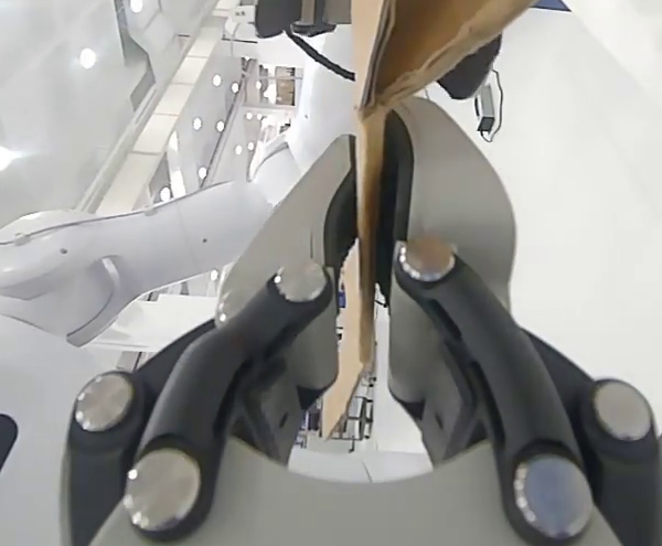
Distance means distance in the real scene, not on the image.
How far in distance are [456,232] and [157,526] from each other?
6.3cm

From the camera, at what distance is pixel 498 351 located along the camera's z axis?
0.076 metres

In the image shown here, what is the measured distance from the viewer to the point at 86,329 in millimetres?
575

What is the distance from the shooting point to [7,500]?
34.6 centimetres

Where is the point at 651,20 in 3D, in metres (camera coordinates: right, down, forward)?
(0.234, -0.175, 0.338)

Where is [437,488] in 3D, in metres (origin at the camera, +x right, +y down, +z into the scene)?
(0.013, 0.024, 0.066)

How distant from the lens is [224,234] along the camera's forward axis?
0.580 metres

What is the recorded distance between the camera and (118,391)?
8.0 centimetres

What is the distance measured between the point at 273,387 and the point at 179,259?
20.57 inches

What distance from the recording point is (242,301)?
9.3 centimetres

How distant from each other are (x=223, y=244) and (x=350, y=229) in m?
0.485

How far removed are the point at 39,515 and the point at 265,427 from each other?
1.102ft

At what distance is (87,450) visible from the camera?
0.075 metres

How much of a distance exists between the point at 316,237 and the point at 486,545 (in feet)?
0.180

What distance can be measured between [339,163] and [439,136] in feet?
0.073

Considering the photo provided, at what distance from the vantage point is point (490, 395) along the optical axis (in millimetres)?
72

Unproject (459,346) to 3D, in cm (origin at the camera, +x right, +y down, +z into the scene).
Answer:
(1.9, 1.0, 7.9)

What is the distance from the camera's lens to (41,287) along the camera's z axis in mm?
539
